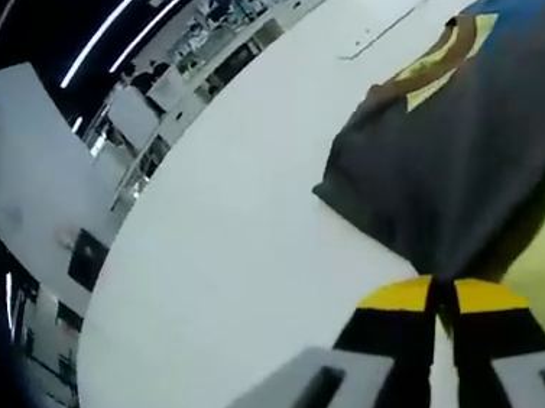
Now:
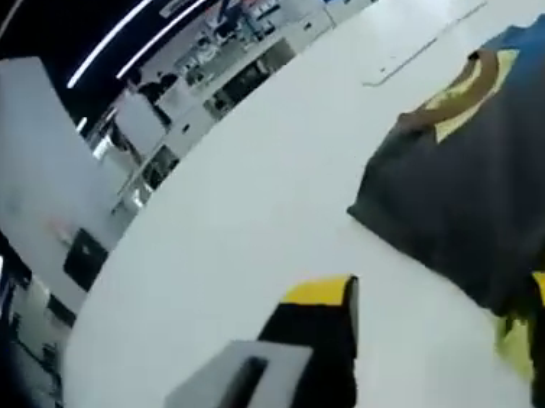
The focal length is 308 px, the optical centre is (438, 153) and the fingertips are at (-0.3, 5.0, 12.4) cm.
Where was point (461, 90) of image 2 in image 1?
[436, 58]
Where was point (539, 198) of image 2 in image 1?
[509, 170]
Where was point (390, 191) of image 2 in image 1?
[355, 168]
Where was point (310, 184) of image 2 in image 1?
[283, 165]
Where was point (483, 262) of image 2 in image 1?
[445, 242]
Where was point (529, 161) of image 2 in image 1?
[502, 129]
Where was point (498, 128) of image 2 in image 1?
[470, 95]
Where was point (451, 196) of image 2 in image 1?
[415, 170]
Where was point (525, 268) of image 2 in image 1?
[488, 249]
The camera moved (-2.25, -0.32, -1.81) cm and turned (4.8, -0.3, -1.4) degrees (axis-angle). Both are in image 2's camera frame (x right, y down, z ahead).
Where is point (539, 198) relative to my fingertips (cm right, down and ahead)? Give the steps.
In image 1: (509, 170)
Lens distortion: too large to triangulate
Depth ≈ 17.8 cm
Right of the camera ≈ 6.1 cm
Down from the camera ≈ 2.8 cm
From the fingertips = (right, down, depth) - fingertips = (6.1, 2.8, 17.8) - (-0.3, 5.0, 12.4) = (6.4, -2.2, 5.4) cm
Between the fingers? no
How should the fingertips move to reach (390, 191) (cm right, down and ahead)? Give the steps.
In image 1: (355, 168)
Lens distortion: small
With the camera's turn undone = (355, 168) rotated by (-4.8, 0.3, 1.4) degrees = (355, 192)
Parallax in x = 355 - 390 = -35 px
Pixels from centre = 355 - 438 = -83 px
Depth = (focal length × move right - pixels from centre × move ahead) / parallax = (308 × (-2.25) - (-83) × (-1.81)) / (-35) = (-693 - 150.23) / (-35) = -843.23 / (-35) = 24.1 cm
Right of the camera = (x - centre x) × depth / focal length = (390 - 438) × 24.1 / 308 = -3.8 cm
Down from the camera = (y - centre y) × depth / focal length = (191 - 153) × 24.1 / 308 = 3.0 cm
From the fingertips = (right, down, depth) - fingertips = (-3.8, 3.0, 24.1) - (-0.3, 5.0, 12.4) = (-3.5, -2.0, 11.7) cm
Between the fingers? no
